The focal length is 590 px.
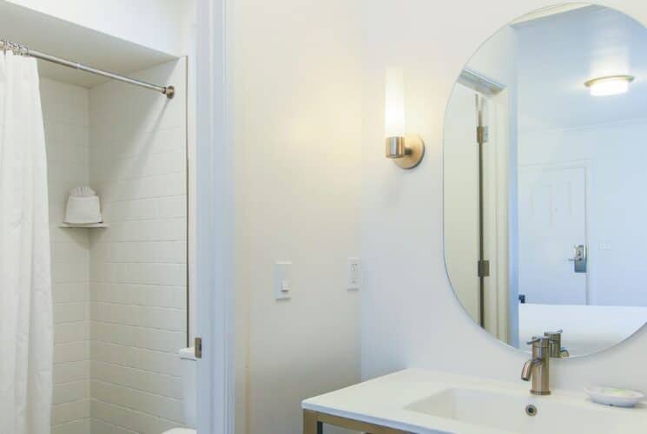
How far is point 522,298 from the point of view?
5.60 feet

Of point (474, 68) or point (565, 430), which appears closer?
point (565, 430)

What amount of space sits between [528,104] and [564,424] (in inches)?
34.7

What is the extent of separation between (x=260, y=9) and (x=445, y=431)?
124 cm

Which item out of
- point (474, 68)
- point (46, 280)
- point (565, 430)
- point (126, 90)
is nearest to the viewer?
point (565, 430)

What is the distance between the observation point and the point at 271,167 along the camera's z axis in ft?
5.69

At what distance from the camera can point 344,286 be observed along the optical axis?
6.56 ft

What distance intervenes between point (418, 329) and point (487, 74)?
2.74ft

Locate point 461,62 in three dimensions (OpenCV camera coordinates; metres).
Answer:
(0.43, -0.48, 1.85)

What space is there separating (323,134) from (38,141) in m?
1.38

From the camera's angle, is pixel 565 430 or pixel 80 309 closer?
pixel 565 430

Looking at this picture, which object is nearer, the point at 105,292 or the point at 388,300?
the point at 388,300

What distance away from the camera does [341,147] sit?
2.01 m

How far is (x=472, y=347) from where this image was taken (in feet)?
5.86

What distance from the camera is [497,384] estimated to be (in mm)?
1689

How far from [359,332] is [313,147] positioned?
2.19ft

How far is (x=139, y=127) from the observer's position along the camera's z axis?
10.0ft

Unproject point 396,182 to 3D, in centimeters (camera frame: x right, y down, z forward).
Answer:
(25, -12, 200)

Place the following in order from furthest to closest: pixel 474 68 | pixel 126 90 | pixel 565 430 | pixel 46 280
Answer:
pixel 126 90
pixel 46 280
pixel 474 68
pixel 565 430

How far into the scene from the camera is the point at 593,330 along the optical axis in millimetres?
1572

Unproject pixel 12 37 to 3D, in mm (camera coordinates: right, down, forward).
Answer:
(-1381, -797, 2617)

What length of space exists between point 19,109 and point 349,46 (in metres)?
1.46

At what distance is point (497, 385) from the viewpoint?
1.68 metres
